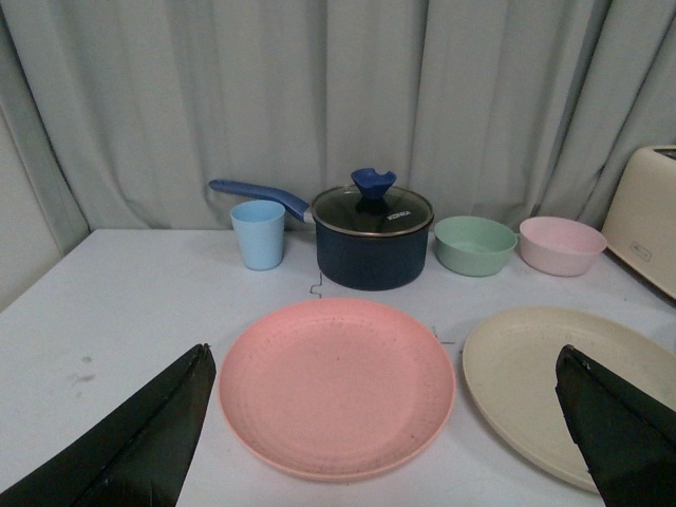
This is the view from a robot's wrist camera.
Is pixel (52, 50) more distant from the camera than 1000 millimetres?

no

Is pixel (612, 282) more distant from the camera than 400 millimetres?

yes

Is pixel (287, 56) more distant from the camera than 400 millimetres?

yes

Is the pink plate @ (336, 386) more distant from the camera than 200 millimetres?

yes

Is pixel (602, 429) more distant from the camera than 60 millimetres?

yes

